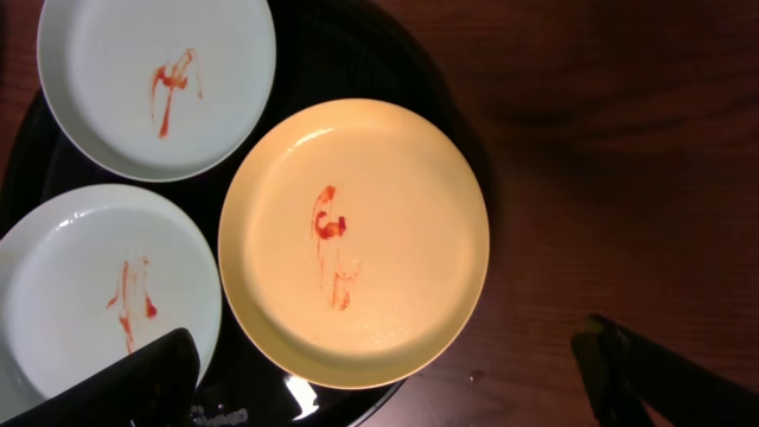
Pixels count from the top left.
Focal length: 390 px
How long is a straight line from the fingertips to the yellow plate at 356,237?
Answer: 6.6 inches
